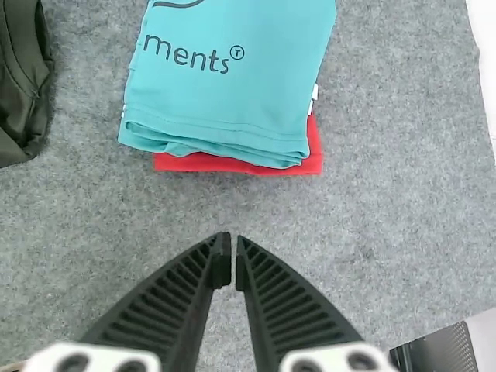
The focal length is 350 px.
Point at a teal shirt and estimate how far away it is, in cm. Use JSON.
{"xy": [232, 77], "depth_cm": 27.3}
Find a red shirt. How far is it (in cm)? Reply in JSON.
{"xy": [232, 163], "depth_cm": 27.9}
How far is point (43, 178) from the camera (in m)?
0.267
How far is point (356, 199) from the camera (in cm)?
35.1
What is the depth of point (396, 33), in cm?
37.5
